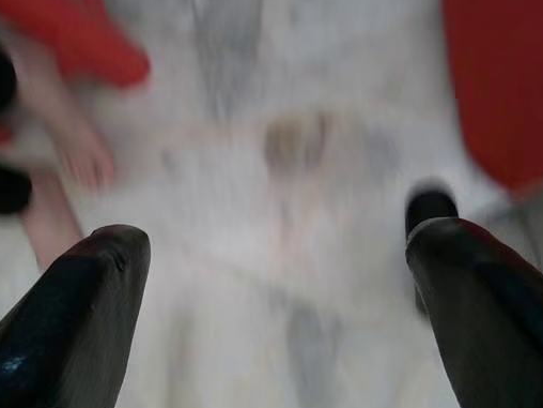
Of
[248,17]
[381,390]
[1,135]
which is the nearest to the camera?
[381,390]

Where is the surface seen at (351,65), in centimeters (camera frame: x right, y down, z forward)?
(11.5, -19.9, 63.8)

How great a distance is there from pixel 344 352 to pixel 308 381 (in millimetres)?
68

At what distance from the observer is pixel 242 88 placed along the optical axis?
665 millimetres

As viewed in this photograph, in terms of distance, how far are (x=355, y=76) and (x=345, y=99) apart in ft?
0.114

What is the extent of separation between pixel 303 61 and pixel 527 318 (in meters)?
0.630

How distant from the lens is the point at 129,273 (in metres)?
0.085

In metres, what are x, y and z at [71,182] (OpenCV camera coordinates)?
(-0.336, -0.036, 0.717)

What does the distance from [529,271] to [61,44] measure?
1.995ft

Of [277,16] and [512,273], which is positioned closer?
[512,273]

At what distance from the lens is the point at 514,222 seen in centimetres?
57.4

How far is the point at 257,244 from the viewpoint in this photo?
25.44 inches

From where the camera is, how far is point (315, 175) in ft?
2.092

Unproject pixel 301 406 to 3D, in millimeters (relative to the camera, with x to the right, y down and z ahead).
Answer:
(44, 293, 621)

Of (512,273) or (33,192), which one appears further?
(33,192)

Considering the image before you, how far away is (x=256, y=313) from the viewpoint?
2.100 feet

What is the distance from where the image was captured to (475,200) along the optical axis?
596 mm

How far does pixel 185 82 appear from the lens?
0.683 m

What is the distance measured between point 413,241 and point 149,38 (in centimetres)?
69.7

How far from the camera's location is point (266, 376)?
0.632m

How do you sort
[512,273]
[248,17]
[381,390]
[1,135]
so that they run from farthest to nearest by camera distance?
1. [1,135]
2. [248,17]
3. [381,390]
4. [512,273]

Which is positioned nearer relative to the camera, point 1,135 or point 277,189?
point 277,189

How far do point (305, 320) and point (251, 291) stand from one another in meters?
0.088
